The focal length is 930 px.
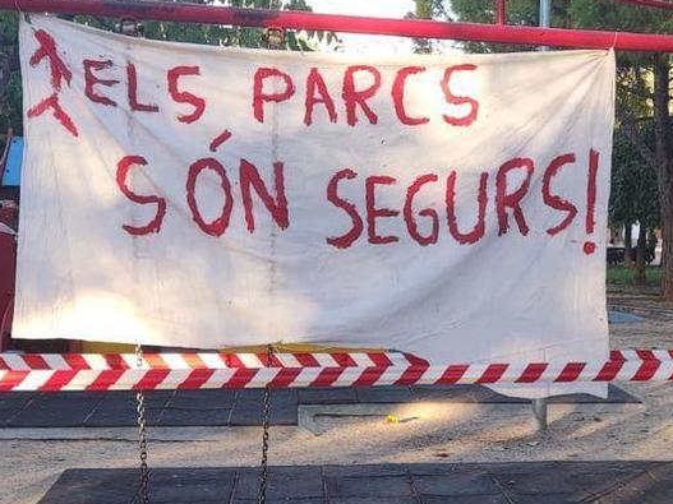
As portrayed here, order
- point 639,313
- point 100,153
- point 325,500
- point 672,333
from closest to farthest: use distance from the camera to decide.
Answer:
point 100,153 → point 325,500 → point 672,333 → point 639,313

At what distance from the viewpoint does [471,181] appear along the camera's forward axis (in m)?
3.95

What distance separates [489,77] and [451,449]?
379 centimetres

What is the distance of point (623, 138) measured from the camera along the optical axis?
2580 cm

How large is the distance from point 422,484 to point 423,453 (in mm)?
1052

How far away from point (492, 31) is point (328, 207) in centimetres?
100

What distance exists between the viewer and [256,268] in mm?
3918

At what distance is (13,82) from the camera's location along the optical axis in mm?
18918

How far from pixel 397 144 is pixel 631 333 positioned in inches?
470

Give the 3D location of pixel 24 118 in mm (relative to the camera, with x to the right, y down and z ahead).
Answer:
(-1286, -555, 3925)

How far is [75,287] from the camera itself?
12.7 ft

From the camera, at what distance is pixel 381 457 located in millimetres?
6750

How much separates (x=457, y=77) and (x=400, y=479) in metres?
3.02

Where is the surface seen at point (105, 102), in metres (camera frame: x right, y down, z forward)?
(-0.94, -0.61, 3.86)

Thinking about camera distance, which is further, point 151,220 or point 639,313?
point 639,313

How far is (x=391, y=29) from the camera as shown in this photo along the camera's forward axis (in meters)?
3.78

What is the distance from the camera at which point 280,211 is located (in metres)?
3.89

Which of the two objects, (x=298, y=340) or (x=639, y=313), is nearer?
(x=298, y=340)

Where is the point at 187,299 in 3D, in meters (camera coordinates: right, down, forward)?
(-0.62, 0.20, 3.91)

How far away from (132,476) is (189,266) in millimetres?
2638

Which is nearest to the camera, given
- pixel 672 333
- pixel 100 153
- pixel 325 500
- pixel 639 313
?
pixel 100 153

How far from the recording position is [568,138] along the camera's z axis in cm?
402

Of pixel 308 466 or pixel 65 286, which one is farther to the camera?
pixel 308 466
